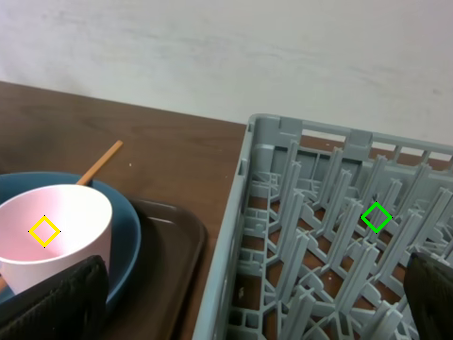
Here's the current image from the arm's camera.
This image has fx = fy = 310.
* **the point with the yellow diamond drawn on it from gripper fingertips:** 8.4 inches.
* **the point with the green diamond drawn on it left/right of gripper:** Right.
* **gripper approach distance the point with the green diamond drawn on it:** 8.5 inches.
